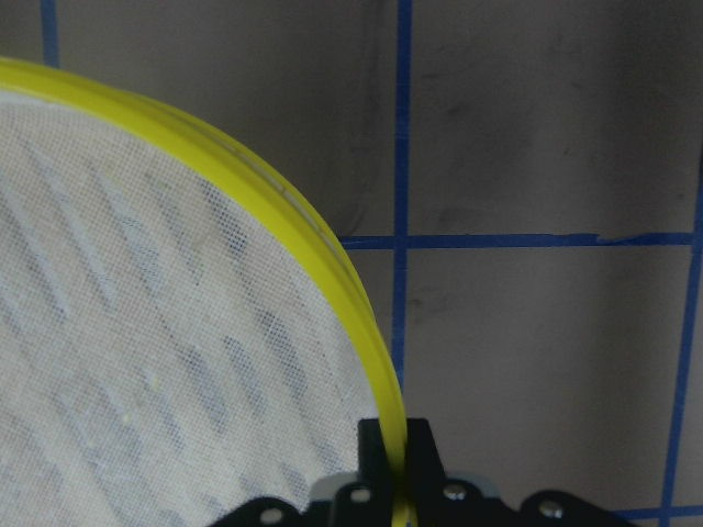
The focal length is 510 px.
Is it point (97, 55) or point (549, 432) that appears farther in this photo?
point (549, 432)

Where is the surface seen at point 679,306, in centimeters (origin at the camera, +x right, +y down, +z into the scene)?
(25.8, 3.8, 40.6)

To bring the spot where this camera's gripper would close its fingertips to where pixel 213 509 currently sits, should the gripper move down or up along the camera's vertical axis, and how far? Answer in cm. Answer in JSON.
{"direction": "down", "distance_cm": 2.4}

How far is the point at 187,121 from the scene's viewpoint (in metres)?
0.12

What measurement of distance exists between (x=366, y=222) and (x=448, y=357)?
125 millimetres

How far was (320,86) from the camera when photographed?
35.7 cm

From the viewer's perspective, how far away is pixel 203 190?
141 millimetres

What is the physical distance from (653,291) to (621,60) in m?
0.18

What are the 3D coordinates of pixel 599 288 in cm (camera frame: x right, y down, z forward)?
(18.9, 2.2, 39.8)

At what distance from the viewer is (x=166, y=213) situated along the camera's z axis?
148 mm

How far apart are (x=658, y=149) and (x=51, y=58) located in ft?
1.44

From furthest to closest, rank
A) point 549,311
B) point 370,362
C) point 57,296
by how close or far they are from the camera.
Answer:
point 549,311 > point 57,296 > point 370,362

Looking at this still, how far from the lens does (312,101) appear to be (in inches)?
14.10

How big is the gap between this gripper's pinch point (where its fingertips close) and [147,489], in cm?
8.5

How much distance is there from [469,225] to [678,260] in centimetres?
17.2

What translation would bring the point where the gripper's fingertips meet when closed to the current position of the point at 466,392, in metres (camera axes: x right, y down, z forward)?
(0.075, 0.045, 0.243)

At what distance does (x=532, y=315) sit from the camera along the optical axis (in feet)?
1.30

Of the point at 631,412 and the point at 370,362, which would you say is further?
the point at 631,412

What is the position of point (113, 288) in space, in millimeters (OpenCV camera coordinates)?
(-74, 9, 154)

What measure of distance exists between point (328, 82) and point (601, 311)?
273 millimetres

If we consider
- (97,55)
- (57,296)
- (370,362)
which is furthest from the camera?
(97,55)

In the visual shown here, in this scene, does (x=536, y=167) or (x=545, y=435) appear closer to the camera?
(x=536, y=167)

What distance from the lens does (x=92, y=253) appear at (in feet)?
0.50

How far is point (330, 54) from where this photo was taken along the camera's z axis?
35.4cm

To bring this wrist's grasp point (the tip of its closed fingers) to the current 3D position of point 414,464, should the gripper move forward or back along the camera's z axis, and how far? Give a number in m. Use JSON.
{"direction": "back", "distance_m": 0.030}

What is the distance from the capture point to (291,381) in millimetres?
159

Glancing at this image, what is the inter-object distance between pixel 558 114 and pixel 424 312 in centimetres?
17.7
